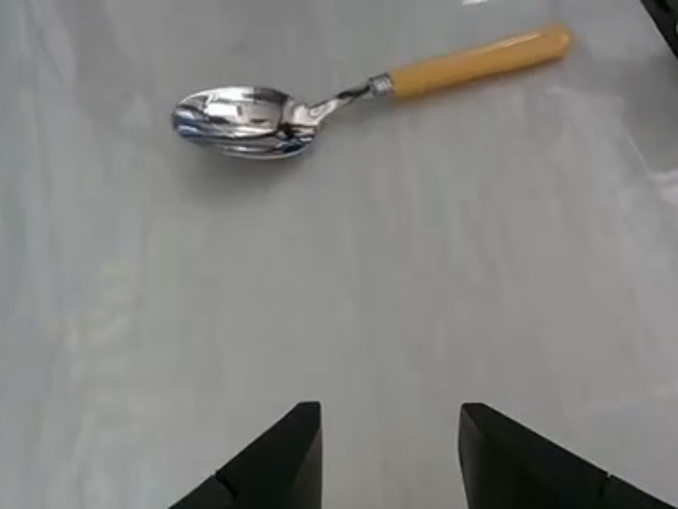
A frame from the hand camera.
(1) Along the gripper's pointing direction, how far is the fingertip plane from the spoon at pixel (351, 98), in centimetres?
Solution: 18.0 cm
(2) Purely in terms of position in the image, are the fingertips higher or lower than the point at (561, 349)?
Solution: lower
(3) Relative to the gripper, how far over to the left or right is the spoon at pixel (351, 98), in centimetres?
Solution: left: 0.5 cm
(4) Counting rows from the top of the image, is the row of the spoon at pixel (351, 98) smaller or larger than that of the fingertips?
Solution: smaller
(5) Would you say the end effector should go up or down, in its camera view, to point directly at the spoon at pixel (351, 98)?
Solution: up
